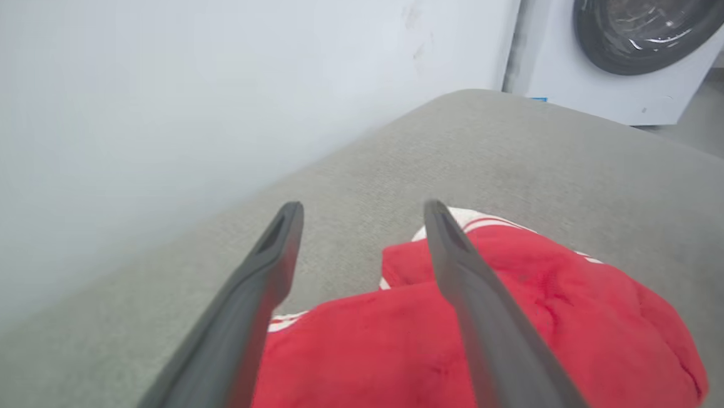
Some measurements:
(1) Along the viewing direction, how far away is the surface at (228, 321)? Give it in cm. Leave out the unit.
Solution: 6.7
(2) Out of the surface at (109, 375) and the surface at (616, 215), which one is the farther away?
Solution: surface at (616, 215)
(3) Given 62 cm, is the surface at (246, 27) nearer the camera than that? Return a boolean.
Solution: true
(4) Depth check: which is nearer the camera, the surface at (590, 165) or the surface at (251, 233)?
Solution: surface at (251, 233)
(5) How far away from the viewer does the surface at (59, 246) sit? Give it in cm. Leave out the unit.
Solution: 40.6
